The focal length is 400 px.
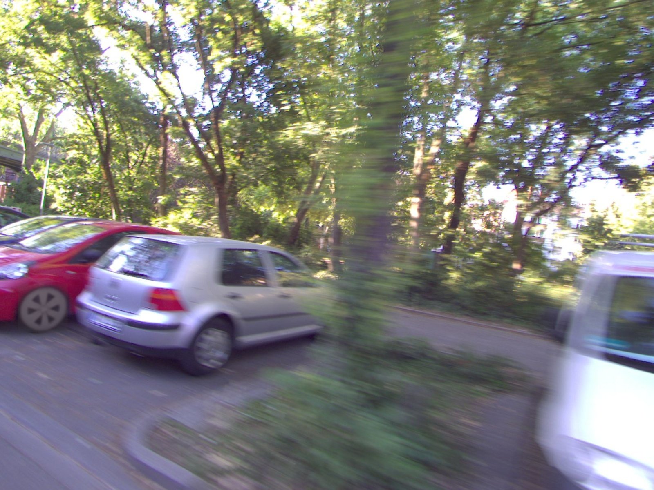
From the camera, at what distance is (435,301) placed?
1053 centimetres

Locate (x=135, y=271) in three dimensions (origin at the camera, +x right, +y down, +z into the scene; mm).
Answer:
(-1958, 258, 4118)

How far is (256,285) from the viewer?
15.9 feet

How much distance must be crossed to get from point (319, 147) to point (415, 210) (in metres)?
8.95

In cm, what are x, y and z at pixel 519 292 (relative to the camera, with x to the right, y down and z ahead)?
(449, 108, 937)

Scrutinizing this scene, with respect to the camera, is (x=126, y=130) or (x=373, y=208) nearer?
(x=373, y=208)

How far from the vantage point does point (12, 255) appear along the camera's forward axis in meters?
5.18

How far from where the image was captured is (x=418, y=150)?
271 cm

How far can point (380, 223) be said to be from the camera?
2.76m

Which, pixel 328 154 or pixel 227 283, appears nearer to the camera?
pixel 328 154

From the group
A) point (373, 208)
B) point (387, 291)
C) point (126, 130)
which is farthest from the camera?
point (126, 130)

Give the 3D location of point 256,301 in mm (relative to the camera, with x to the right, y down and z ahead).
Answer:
(-832, 653, 4780)

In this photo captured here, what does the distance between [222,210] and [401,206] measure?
1362cm

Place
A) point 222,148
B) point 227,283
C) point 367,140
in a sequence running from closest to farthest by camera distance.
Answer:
1. point 367,140
2. point 227,283
3. point 222,148

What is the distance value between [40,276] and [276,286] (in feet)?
9.79

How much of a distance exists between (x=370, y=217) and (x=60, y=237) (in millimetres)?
5149

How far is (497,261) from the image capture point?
39.5 feet

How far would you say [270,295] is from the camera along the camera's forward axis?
4.99 meters

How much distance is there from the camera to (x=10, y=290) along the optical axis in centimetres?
484

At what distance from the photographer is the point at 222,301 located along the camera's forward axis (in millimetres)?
4276

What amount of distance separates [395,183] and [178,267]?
2.42 m

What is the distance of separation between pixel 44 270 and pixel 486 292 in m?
8.96

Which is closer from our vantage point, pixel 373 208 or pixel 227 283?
pixel 373 208
